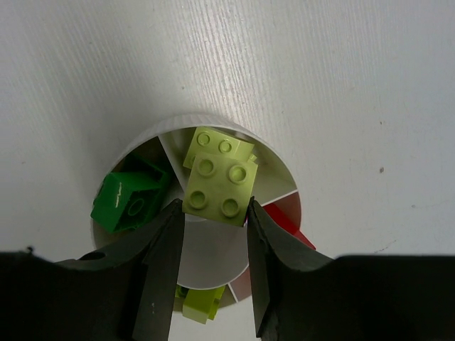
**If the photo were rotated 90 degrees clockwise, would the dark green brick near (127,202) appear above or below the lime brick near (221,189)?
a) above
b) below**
a)

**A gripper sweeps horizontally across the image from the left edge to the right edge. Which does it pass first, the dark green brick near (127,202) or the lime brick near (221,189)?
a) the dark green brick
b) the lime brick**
a)

